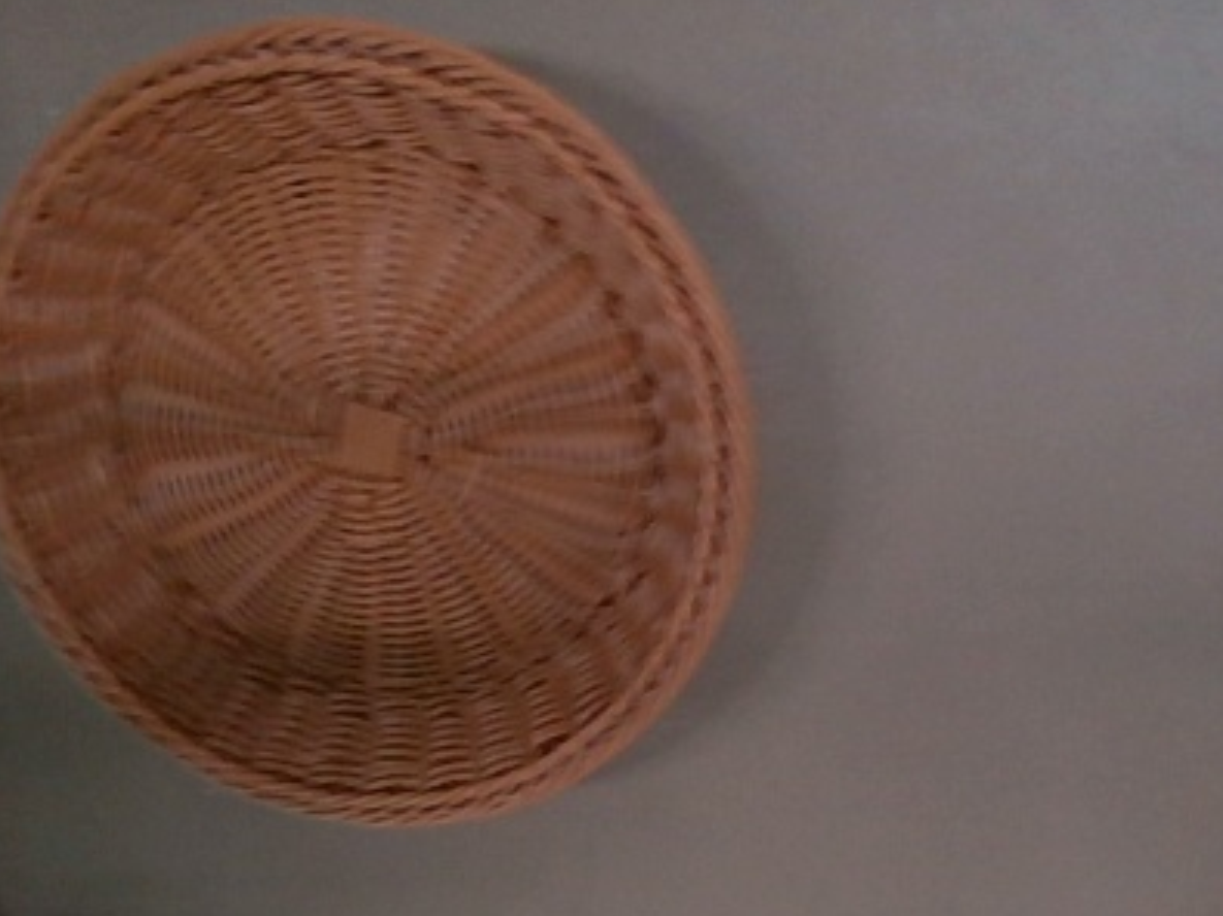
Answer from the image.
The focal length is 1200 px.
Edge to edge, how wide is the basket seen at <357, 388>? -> 11.4 inches.
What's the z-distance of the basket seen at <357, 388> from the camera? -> 18.2 inches.
